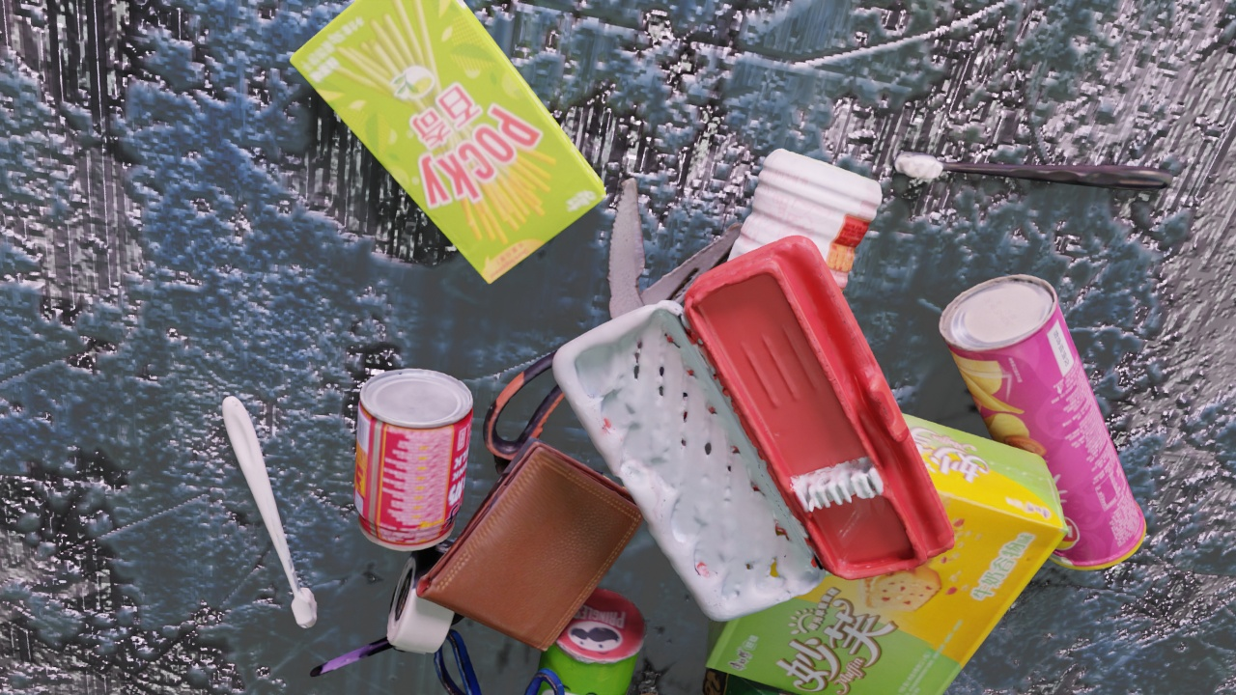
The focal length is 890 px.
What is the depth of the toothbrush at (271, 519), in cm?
57.7
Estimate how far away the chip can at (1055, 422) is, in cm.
58.5
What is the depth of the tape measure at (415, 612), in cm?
59.0
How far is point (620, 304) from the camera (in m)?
0.546
